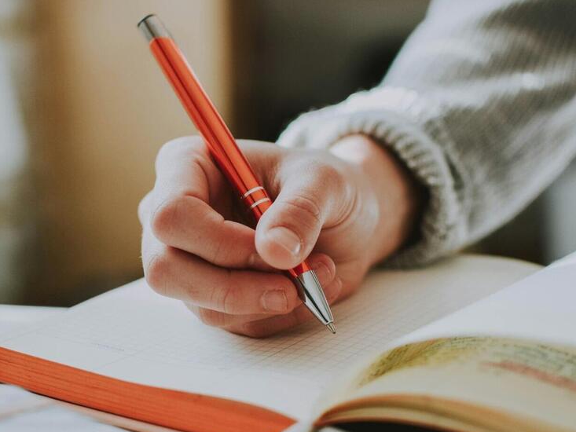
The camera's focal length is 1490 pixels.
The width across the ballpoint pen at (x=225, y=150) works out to 0.010 meters.
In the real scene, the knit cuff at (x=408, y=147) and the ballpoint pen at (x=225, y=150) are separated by 0.105 meters, point to point.
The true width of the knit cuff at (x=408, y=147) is 0.074 meters.
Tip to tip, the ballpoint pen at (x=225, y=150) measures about 0.131 meters.
